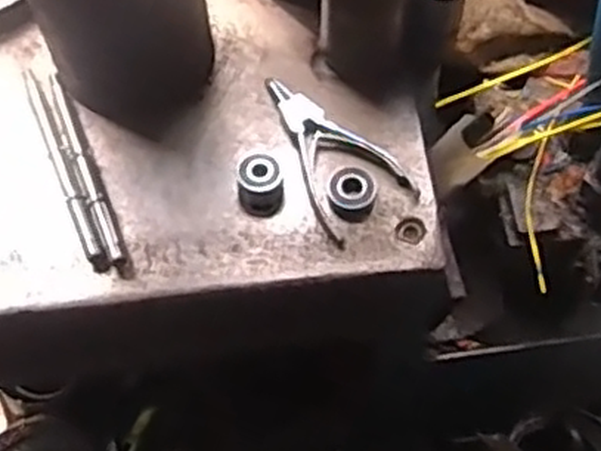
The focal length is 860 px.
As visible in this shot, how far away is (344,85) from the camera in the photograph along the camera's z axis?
25.79 inches

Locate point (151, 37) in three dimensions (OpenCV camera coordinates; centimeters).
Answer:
(-9.7, -12.3, 59.0)

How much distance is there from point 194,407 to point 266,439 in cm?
8.7

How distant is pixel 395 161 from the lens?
60.1cm

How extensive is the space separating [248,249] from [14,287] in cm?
15.2

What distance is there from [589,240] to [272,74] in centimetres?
28.7

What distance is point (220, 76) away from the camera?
653mm

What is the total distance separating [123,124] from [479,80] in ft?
1.068

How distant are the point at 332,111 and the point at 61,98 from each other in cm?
19.4

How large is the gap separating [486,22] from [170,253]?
1.208 ft

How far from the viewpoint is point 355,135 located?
2.006 ft

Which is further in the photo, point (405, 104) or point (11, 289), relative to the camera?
point (405, 104)

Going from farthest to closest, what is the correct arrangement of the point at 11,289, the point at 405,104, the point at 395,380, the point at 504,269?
the point at 395,380 > the point at 504,269 > the point at 405,104 > the point at 11,289

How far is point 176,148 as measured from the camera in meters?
0.628

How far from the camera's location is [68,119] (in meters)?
0.629

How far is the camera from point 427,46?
0.625 metres

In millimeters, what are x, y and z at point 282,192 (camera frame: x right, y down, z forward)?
(-12, -22, 602)

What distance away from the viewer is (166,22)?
595 mm

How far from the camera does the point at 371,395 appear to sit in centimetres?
91.7

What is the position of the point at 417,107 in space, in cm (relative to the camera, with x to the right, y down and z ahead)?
(8.8, -8.8, 64.5)

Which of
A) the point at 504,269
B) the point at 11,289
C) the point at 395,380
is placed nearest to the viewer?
the point at 11,289

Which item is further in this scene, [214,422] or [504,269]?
[214,422]

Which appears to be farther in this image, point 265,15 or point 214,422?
point 214,422
